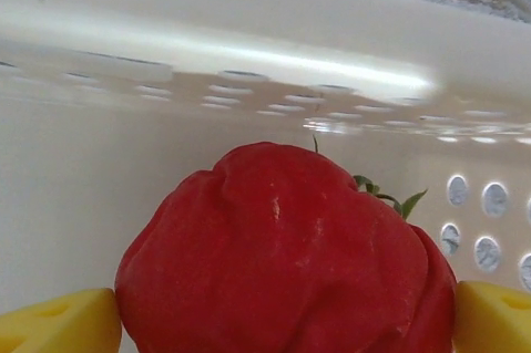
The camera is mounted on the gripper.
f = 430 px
Query: For the tool to point directly at the red pepper near (278, 242), does it move up or down in the camera picture? Tell me briefly.
Result: Up, as the camera sees it.
